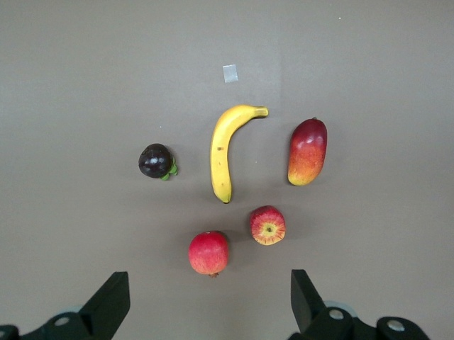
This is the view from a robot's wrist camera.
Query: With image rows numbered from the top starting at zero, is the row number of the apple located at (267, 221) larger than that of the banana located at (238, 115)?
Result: Yes.
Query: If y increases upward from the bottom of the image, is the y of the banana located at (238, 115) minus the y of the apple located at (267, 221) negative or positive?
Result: Positive.
